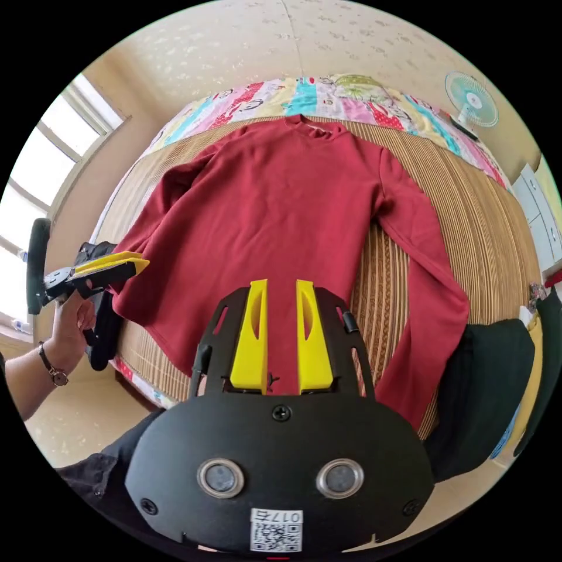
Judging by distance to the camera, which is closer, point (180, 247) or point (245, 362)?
point (245, 362)

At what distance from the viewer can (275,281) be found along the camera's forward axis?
0.224 metres

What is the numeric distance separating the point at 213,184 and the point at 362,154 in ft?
1.029

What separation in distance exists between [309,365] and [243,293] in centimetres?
6.0

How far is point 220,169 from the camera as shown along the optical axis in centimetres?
26.9

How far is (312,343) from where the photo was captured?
0.075 m

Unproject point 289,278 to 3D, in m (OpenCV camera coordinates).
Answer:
(0.011, -0.011, 0.223)

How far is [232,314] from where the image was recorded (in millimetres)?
89

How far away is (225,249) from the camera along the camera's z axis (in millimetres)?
241

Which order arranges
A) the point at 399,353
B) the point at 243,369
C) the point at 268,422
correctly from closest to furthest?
the point at 268,422, the point at 243,369, the point at 399,353

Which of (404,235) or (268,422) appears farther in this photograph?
(404,235)

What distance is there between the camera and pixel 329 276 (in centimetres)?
21.9

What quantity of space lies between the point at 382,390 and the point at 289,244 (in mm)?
246

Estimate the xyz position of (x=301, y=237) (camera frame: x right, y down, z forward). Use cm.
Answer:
(2.9, -7.3, 23.5)

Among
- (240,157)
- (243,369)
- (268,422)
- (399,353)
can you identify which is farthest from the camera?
(240,157)

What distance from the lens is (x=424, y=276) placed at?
0.641 ft

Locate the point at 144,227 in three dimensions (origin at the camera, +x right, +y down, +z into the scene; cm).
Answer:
(-29.5, -12.9, 26.7)

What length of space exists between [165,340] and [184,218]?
20.9cm

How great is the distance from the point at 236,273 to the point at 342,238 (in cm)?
16.2

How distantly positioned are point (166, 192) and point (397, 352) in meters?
0.506

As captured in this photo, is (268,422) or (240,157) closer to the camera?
(268,422)

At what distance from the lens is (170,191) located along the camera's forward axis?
0.882ft

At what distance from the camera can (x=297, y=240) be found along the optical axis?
235 millimetres
